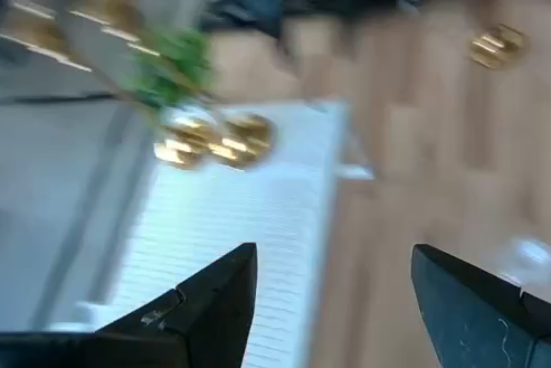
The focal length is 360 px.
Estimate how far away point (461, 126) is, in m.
0.480
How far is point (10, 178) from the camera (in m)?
2.229
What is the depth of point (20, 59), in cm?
276.4
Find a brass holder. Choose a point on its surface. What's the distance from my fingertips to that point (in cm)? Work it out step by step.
Where the fingertips would meet: at (336, 268), depth ≈ 11.0 cm
Brass holder: at (497, 46), depth ≈ 50.3 cm
Ahead = object depth − fingertip depth = 50.3 − 11.0 = 39.3 cm
Right of the fingertips ≈ 26.3 cm
Down from the fingertips ≈ -24.1 cm
Straight-line distance = √(ahead² + right² + down²) = √(39.3² + 26.3² + (-24.1)²) = 53.1 cm
